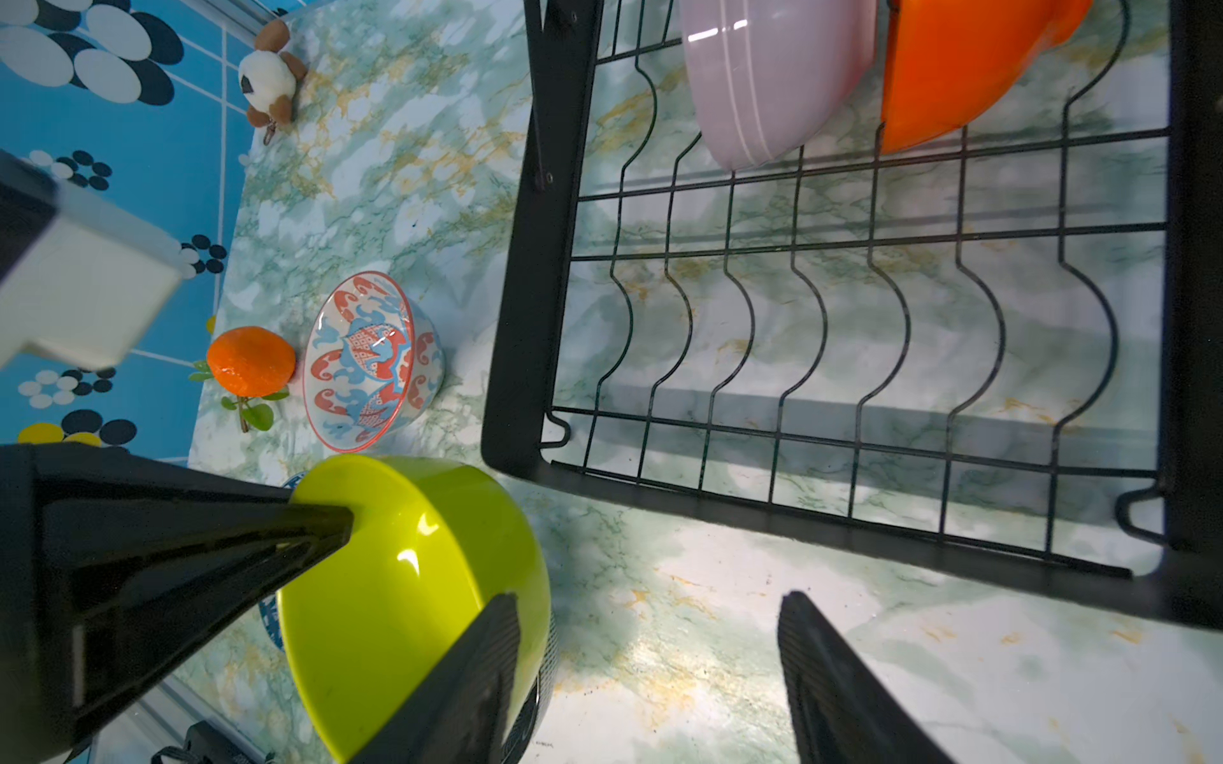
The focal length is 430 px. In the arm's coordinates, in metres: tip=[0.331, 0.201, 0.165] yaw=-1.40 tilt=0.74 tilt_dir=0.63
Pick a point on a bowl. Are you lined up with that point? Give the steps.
Bowl: at (396, 595)
Where the gripper would land if lowered straight down: (743, 525)
Error right in the picture ≈ -0.133 m
Error up in the picture ≈ -0.022 m
Picture right, in the arm's axes = (cos(yaw), sin(yaw)) = (cos(-1.40), sin(-1.40)) = (0.170, -0.985)
Picture up, in the arm's axes = (-sin(yaw), cos(yaw)) = (0.985, 0.170)
Move = error right × picture right + error up × picture up = -0.133 × (0.170, -0.985) + (-0.022) × (0.985, 0.170) = (-0.044, 0.127) m
Goal = tip + move = (0.331, 0.201) + (-0.044, 0.127) = (0.287, 0.328) m
Length of the move = √((-0.044)² + 0.127²) = 0.134 m
Lined up (within 0.02 m)? 0.134 ≥ 0.02, so no
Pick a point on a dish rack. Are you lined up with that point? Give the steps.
Dish rack: at (529, 330)
Where the gripper would land if lowered straight down: (743, 525)
Error right in the picture ≈ -0.109 m
Error up in the picture ≈ 0.102 m
Picture right, in the arm's axes = (cos(yaw), sin(yaw)) = (cos(-1.40), sin(-1.40)) = (0.170, -0.985)
Picture up, in the arm's axes = (-sin(yaw), cos(yaw)) = (0.985, 0.170)
Move = error right × picture right + error up × picture up = -0.109 × (0.170, -0.985) + 0.102 × (0.985, 0.170) = (0.082, 0.125) m
Goal = tip + move = (0.331, 0.201) + (0.082, 0.125) = (0.413, 0.326) m
Length of the move = √(0.082² + 0.125²) = 0.149 m
Lined up (within 0.02 m)? 0.149 ≥ 0.02, so no
